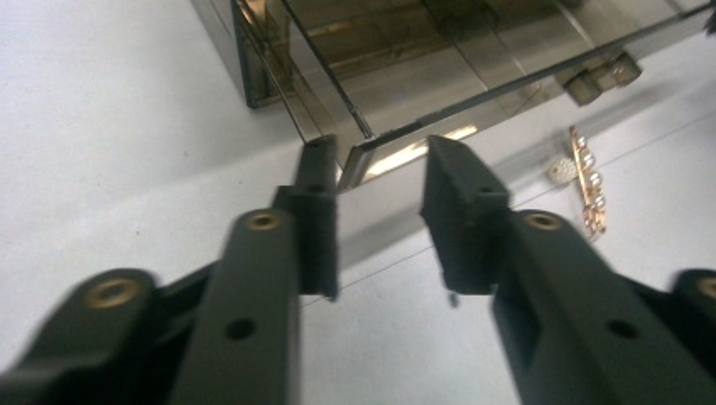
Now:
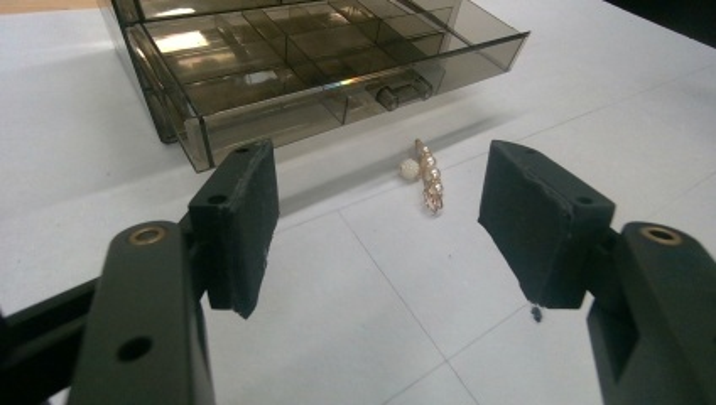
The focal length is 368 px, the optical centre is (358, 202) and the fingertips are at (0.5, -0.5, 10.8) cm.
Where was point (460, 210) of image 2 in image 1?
[622, 232]
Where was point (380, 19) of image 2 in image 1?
out of view
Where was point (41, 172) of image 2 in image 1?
[100, 147]
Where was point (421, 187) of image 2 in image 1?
[574, 196]
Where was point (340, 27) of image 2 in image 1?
out of view
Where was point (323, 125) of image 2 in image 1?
[488, 121]
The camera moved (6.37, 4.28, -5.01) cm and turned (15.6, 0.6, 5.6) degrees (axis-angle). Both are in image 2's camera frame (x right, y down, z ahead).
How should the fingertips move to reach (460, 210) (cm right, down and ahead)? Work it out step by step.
In image 1: (622, 232)
Lens distortion: small
With the camera's turn undone = (622, 232) rotated by (-15.6, -0.6, -5.6) degrees = (636, 309)
Disparity in x = 636 - 460 = 176 px
Pixels from centre = 636 - 358 = 278 px
Depth = (focal length * move right - pixels from centre * move ahead) / disparity = (368 * 6.37 - 278 * (-5.01)) / 176 = (2344.16 - (-1392.78)) / 176 = 3736.94 / 176 = 21.2 cm
Right of the camera = (x - centre x) * depth / focal length = (460 - 358) * 21.2 / 368 = 5.9 cm
Down from the camera = (y - centre y) * depth / focal length = (210 - 202) * 21.2 / 368 = 0.5 cm
From the fingertips = (right, down, depth) - fingertips = (5.9, 0.5, 21.2) - (0.5, -0.5, 10.8) = (5.4, 1.0, 10.4) cm
Would closing now pinch that exact spot? no
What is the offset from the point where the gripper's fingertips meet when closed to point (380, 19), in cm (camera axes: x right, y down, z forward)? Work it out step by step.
In image 1: out of view, so can't triangulate
Depth by eye ≈ 25.4 cm
Right of the camera ≈ 1.6 cm
Down from the camera ≈ -12.8 cm
From the fingertips = (right, down, depth) - fingertips = (1.6, -12.8, 25.4) - (0.5, -0.5, 10.8) = (1.1, -12.3, 14.6) cm
Would closing now pinch that exact spot? no
